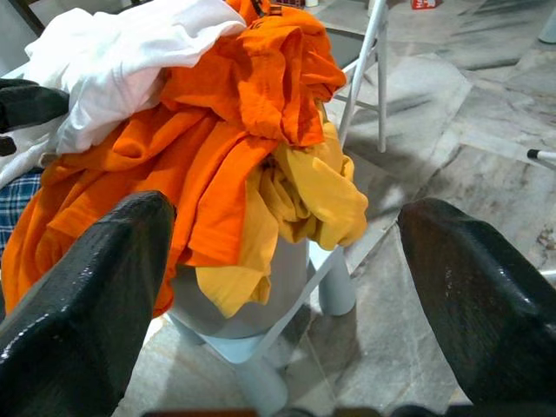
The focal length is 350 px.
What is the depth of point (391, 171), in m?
1.11
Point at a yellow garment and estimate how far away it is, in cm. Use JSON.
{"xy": [304, 195], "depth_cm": 28.6}
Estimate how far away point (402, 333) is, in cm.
79.5
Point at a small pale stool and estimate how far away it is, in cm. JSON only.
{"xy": [241, 338], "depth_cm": 53.8}
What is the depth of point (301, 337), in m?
0.82
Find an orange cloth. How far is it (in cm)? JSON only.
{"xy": [192, 148], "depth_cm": 28.6}
